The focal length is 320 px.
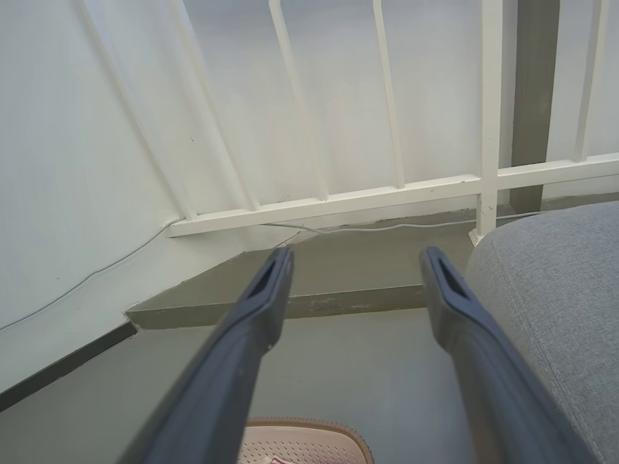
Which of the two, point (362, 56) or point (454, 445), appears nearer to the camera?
point (454, 445)

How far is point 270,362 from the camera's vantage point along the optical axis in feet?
2.399

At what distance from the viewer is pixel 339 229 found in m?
1.044

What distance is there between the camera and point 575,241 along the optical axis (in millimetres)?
315

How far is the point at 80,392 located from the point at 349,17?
3.846 ft

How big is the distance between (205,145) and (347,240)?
0.497 m

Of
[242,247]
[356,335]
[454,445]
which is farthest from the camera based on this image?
[242,247]

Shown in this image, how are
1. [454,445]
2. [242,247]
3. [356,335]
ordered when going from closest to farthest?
[454,445], [356,335], [242,247]

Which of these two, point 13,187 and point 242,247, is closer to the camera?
point 13,187

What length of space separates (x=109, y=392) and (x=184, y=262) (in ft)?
1.217

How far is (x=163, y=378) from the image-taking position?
79.2 cm

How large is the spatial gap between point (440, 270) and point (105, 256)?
0.974 metres

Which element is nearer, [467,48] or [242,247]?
[467,48]

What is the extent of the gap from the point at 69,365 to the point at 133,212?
457 millimetres

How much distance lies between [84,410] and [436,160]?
1.130 meters

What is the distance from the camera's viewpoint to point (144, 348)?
903mm

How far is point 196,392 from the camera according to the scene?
0.209 feet

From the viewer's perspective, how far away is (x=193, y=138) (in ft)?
2.968

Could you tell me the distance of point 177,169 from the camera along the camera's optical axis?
0.902 meters

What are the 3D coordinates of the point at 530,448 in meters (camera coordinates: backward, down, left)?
(-0.049, 0.038, -0.038)

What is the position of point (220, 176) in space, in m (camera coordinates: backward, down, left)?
(-0.971, -0.166, 0.262)

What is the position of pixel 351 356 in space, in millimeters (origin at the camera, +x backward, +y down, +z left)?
(-684, 275, -92)

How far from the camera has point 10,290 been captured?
789 mm
